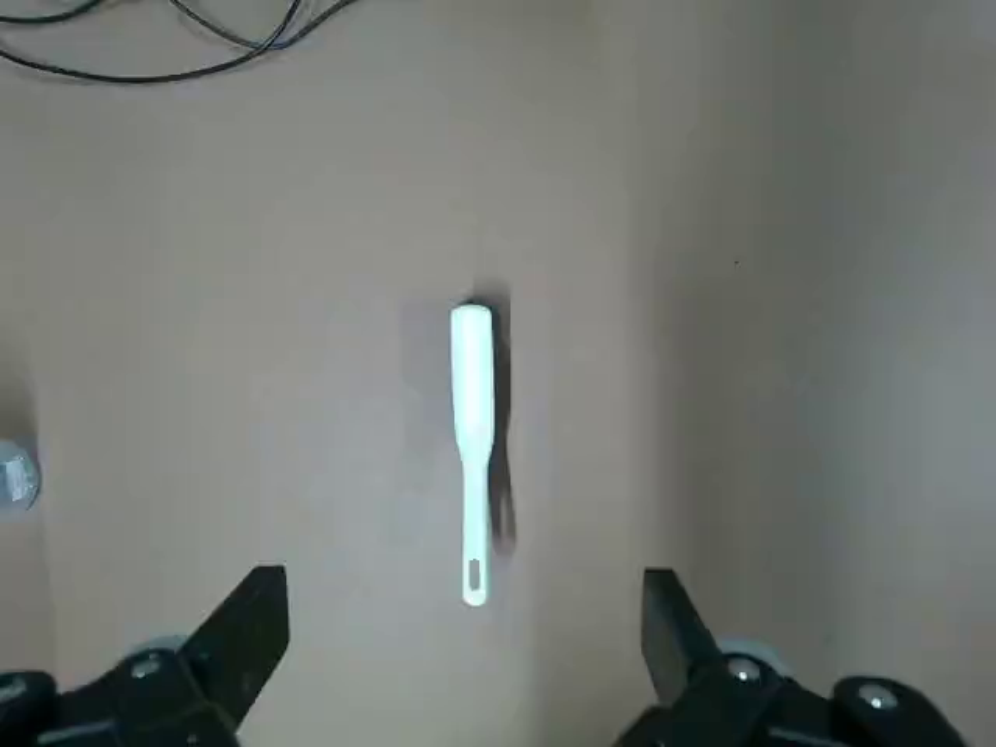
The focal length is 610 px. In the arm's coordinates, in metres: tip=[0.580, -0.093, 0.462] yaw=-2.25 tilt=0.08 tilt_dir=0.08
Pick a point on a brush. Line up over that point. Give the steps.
Brush: at (472, 452)
Where the gripper would land: (526, 402)
Error right in the picture ≈ -0.049 m
Error up in the picture ≈ -0.042 m
Picture right, in the arm's axes = (cos(yaw), sin(yaw)) = (cos(-2.25), sin(-2.25)) = (-0.628, -0.778)
Picture up, in the arm's axes = (-sin(yaw), cos(yaw)) = (0.778, -0.628)
Move = error right · picture right + error up · picture up = -0.049 · (-0.628, -0.778) + (-0.042) · (0.778, -0.628) = (-0.002, 0.064) m
New position = tip + move = (0.580, -0.093) + (-0.002, 0.064) = (0.578, -0.029) m
Length of the move = √((-0.002)² + 0.064²) = 0.064 m
Already lined up (within 0.02 m)? 0.064 ≥ 0.02, so no
